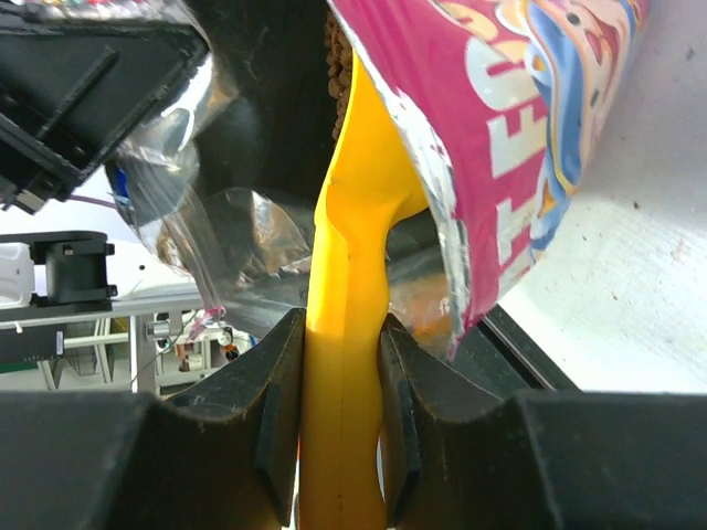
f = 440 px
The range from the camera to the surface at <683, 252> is 0.249 meters.
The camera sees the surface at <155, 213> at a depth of 0.192 meters.
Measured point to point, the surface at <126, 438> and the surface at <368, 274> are 0.095 meters apart.
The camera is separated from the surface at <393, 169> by 0.130 meters.
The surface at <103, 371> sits 3.031 meters from the camera.
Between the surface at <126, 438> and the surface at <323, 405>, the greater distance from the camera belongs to the surface at <323, 405>.
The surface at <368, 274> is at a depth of 0.124 meters.
